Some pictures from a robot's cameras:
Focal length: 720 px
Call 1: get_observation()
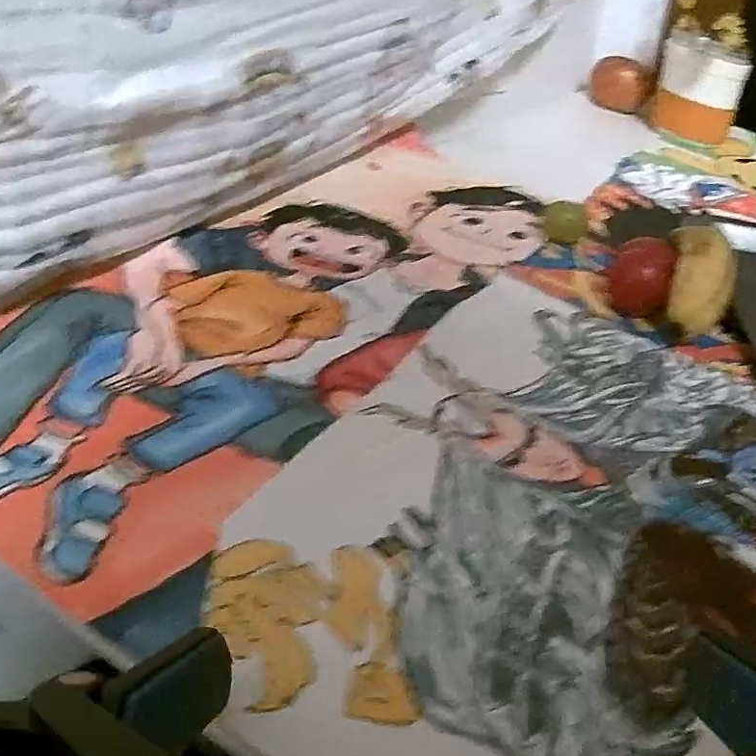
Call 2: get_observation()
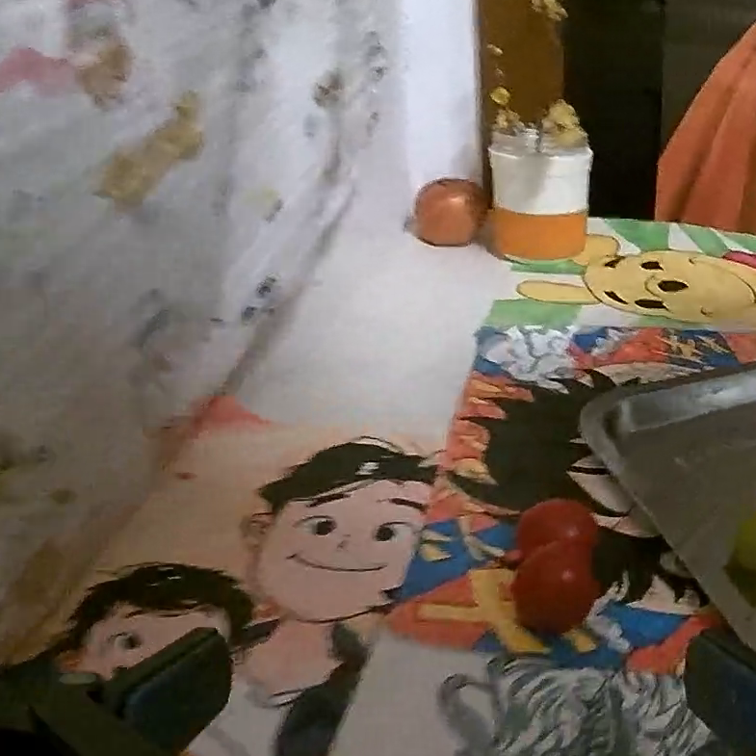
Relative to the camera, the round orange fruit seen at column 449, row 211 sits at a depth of 591 mm.
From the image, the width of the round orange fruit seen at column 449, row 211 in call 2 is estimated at 64 mm.
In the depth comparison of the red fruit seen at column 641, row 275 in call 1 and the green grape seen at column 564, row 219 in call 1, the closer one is the red fruit.
